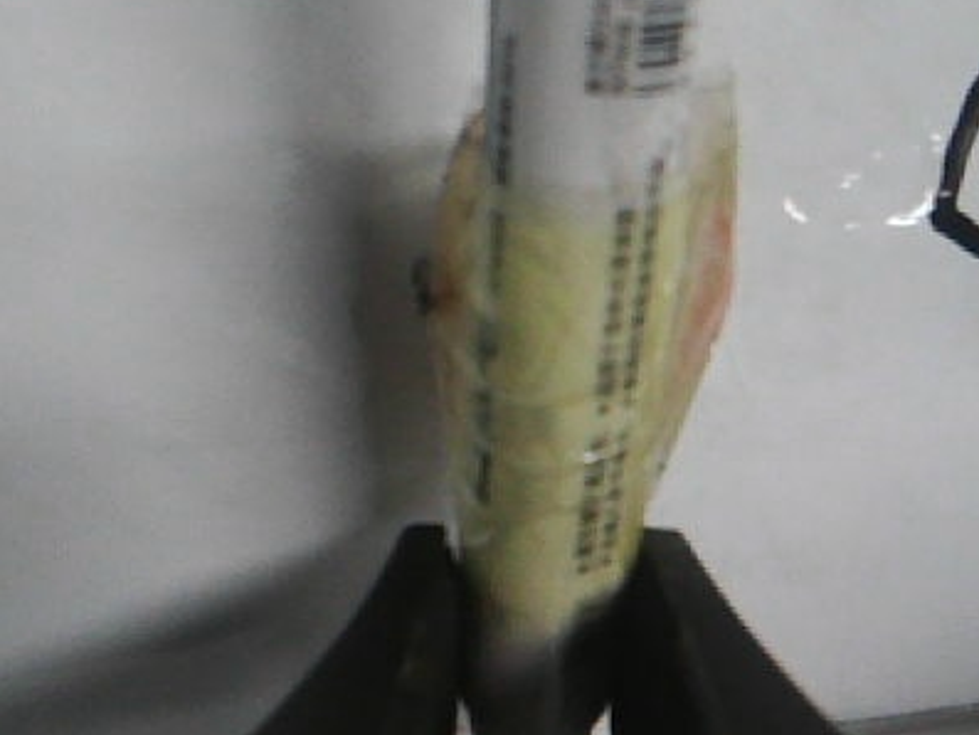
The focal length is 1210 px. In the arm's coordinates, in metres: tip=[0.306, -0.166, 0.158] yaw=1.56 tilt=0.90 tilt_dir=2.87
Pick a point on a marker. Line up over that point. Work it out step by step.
Marker: at (595, 223)
Where the gripper would land: (541, 620)
Gap right in the picture ~ -0.011 m (as if seen from straight overhead; perspective puts the point's pixel right of the landing spot)
Gap up in the picture ~ 0.019 m
Picture right, in the arm's axes = (cos(yaw), sin(yaw)) = (cos(1.56), sin(1.56)) = (0.011, 1.000)
Picture up, in the arm's axes = (-sin(yaw), cos(yaw)) = (-1.000, 0.011)
Move = gap right * picture right + gap up * picture up = -0.011 * (0.011, 1.000) + 0.019 * (-1.000, 0.011) = (-0.019, -0.011) m
New position = tip + move = (0.306, -0.166) + (-0.019, -0.011) = (0.287, -0.177) m
Length of the move = sqrt((-0.019)**2 + (-0.011)**2) = 0.022 m
Lined up before moving (within 0.02 m)? 0.022 >= 0.02, so no
